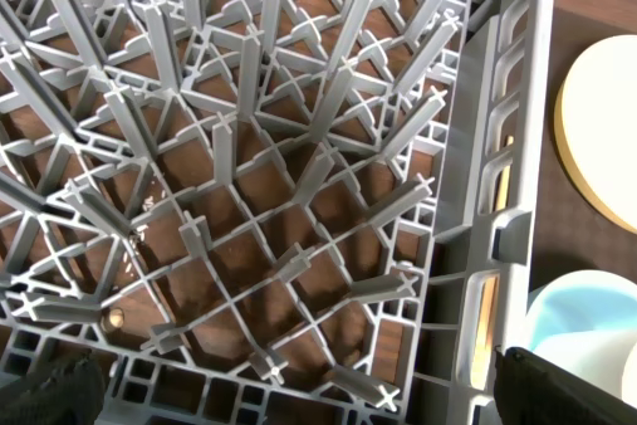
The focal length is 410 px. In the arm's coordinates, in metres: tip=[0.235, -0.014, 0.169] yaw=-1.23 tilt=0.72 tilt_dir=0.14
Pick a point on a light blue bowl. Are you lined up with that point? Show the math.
Light blue bowl: at (591, 301)
Where the gripper would land, going straight down: (245, 345)
Gap right in the picture ≈ 0.228 m
Gap up in the picture ≈ 0.030 m
Picture right, in the arm's axes = (cos(yaw), sin(yaw)) = (cos(-1.23), sin(-1.23)) = (0.334, -0.942)
Picture up, in the arm's axes = (-sin(yaw), cos(yaw)) = (0.942, 0.334)
Move = gap right × picture right + gap up × picture up = 0.228 × (0.334, -0.942) + 0.030 × (0.942, 0.334) = (0.104, -0.205) m
Target = tip + move = (0.235, -0.014) + (0.104, -0.205) = (0.339, -0.219) m
Distance to move = √(0.104² + (-0.205)²) = 0.230 m
Lined up (within 0.02 m)? 0.230 ≥ 0.02, so no
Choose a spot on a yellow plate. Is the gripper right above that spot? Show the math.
Yellow plate: at (625, 99)
Where the gripper would land, going straight down: (245, 345)
Gap right in the picture ≈ 0.321 m
Gap up in the picture ≈ 0.208 m
Picture right, in the arm's axes = (cos(yaw), sin(yaw)) = (cos(-1.23), sin(-1.23)) = (0.334, -0.942)
Picture up, in the arm's axes = (-sin(yaw), cos(yaw)) = (0.942, 0.334)
Move = gap right × picture right + gap up × picture up = 0.321 × (0.334, -0.942) + 0.208 × (0.942, 0.334) = (0.303, -0.233) m
Target = tip + move = (0.235, -0.014) + (0.303, -0.233) = (0.538, -0.247) m
Distance to move = √(0.303² + (-0.233)²) = 0.382 m
Lined up (within 0.02 m)? 0.382 ≥ 0.02, so no
